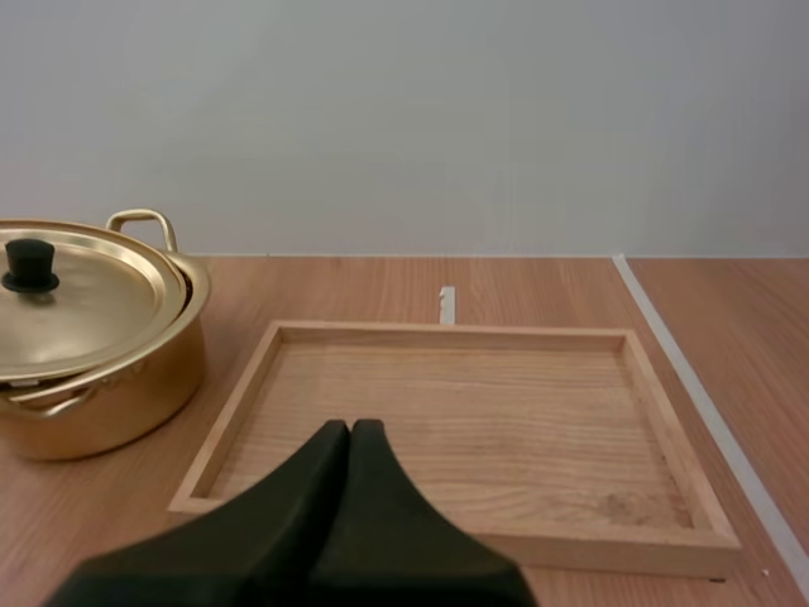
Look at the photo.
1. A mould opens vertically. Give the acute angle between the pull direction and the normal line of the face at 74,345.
9 deg
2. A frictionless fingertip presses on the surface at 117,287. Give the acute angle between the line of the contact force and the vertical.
22 deg
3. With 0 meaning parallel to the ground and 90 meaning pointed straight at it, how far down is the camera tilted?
33 deg
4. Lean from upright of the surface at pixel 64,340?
77 deg
